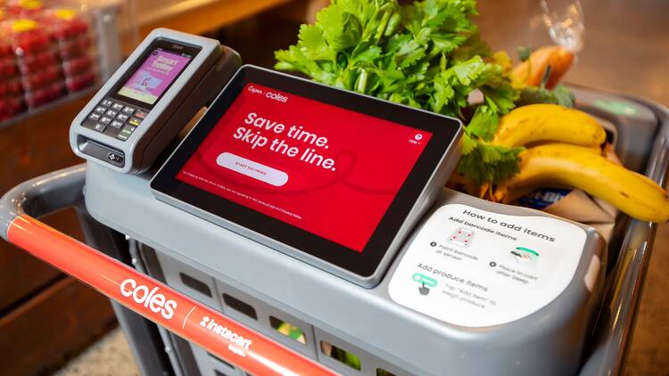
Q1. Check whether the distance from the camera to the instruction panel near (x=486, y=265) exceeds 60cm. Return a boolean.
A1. True

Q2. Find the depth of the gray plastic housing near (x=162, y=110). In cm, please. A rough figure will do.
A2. 90

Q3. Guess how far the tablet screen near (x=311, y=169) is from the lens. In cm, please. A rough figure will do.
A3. 85

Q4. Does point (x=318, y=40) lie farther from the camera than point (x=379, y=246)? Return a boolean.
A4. True

